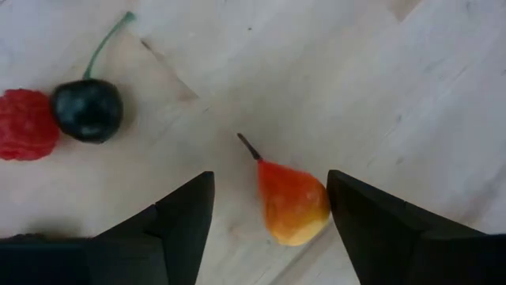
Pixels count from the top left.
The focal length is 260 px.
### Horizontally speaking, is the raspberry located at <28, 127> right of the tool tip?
Nope.

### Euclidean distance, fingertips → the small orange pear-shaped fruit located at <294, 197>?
14 mm.

